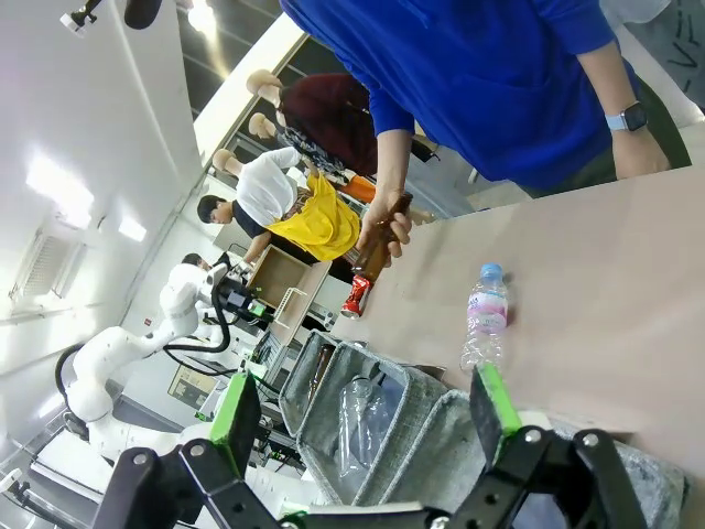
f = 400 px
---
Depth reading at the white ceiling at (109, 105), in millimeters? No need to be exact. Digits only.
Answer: 2287
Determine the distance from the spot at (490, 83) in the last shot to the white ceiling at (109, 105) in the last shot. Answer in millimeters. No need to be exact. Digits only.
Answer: 2788
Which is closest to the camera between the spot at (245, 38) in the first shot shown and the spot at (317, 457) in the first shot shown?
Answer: spot at (317, 457) in the first shot shown
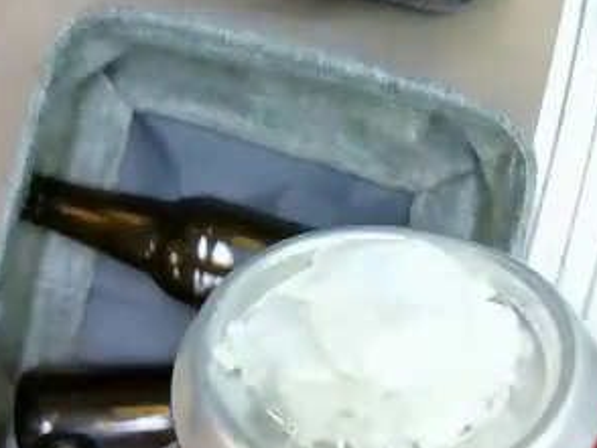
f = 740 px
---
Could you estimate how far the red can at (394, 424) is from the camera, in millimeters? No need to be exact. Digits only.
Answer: 94
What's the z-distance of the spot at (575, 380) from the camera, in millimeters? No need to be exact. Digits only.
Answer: 98
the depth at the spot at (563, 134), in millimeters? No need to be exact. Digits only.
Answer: 533
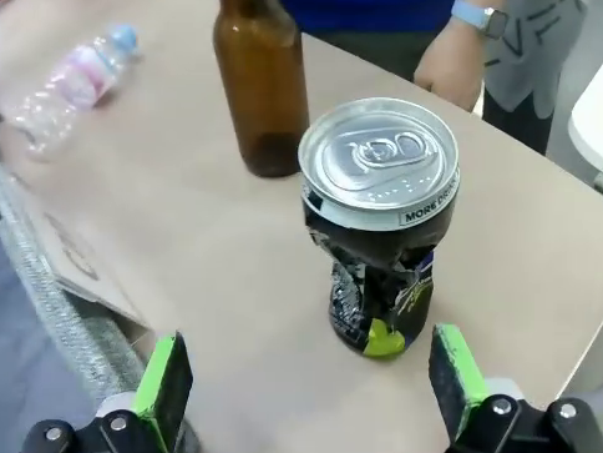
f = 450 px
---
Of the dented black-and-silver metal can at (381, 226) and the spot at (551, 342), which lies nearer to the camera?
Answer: dented black-and-silver metal can at (381, 226)
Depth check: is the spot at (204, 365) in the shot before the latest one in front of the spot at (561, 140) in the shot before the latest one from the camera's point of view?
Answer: yes
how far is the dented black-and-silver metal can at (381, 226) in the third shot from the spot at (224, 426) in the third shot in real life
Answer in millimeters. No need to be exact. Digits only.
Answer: 148
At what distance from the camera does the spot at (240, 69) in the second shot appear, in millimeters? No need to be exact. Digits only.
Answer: 358
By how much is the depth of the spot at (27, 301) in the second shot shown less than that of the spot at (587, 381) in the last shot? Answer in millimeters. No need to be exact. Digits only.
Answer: 637
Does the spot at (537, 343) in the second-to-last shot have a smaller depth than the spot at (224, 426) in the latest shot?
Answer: yes
